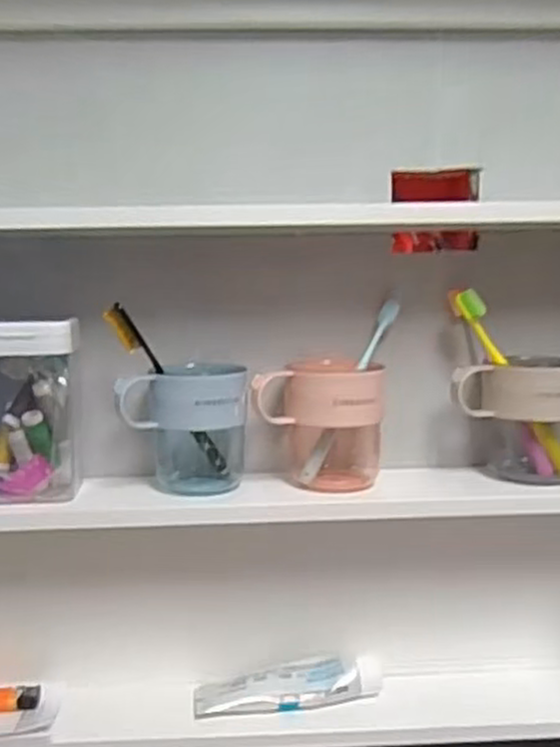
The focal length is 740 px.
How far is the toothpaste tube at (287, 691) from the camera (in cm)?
65.2
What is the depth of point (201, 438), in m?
0.613
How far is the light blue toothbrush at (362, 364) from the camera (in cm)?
65.1
